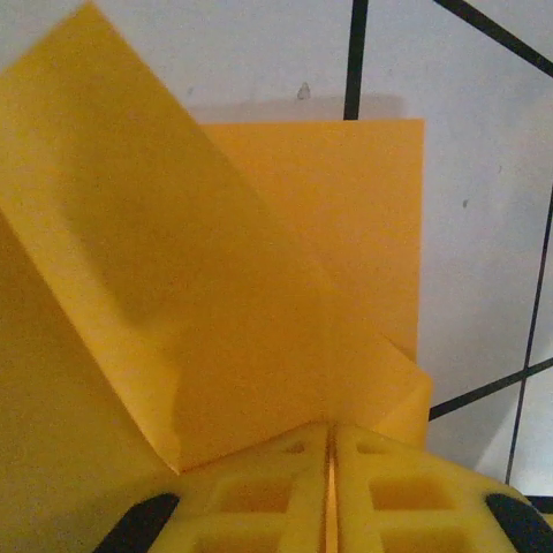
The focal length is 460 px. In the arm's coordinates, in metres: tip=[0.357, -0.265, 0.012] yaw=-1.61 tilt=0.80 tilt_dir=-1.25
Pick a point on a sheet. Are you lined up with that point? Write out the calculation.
Sheet: pixel (187, 288)
Spot straight below the gripper: (323, 441)
Gap right in the image ≈ -0.028 m
Gap up in the image ≈ 0.037 m
Image right, in the arm's axes = (cos(yaw), sin(yaw)) = (cos(-1.61), sin(-1.61)) = (-0.039, -0.999)
Image up, in the arm's axes = (-sin(yaw), cos(yaw)) = (0.999, -0.039)
Move = gap right * image right + gap up * image up = -0.028 * (-0.039, -0.999) + 0.037 * (0.999, -0.039) = (0.038, 0.027) m
Goal = tip + move = (0.357, -0.265) + (0.038, 0.027) = (0.395, -0.238) m
Distance to move = sqrt(0.038^2 + 0.027^2) = 0.047 m
Lined up (within 0.02 m)? 0.047 >= 0.02, so no
